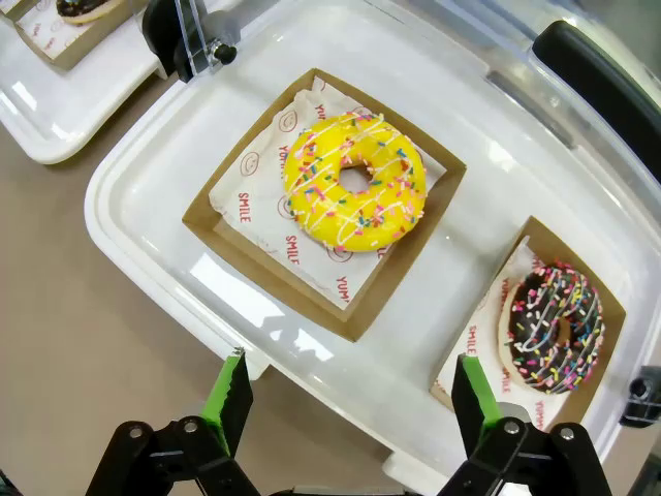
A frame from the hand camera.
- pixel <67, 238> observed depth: 9.4in
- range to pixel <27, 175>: 9.5in
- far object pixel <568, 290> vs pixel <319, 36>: pixel <319, 36>
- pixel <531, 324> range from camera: 8.6in
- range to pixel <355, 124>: 9.1in
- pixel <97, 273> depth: 9.3in
